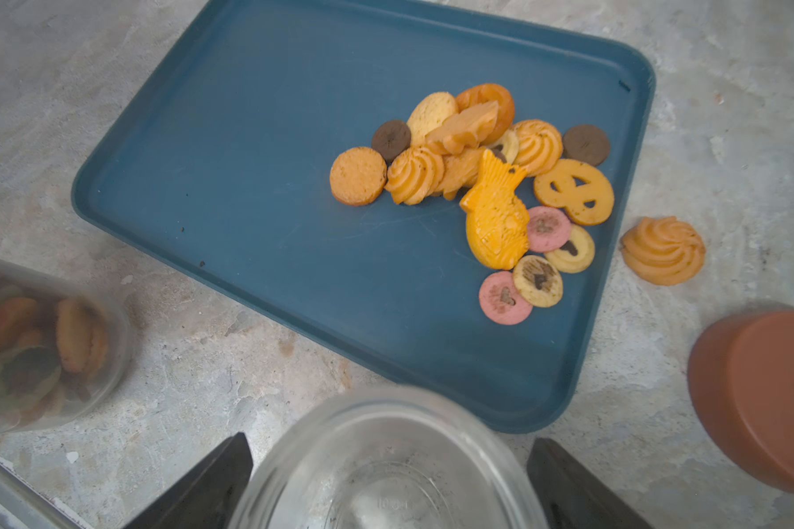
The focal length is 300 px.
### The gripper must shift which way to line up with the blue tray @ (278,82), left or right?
Confirmed: left.

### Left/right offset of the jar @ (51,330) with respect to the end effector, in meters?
Estimate: 0.187 m to the left.

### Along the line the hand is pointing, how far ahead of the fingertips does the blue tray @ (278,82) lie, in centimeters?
23.7 cm ahead.

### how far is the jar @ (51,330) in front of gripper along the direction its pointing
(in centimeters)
The jar @ (51,330) is 7.2 cm ahead.

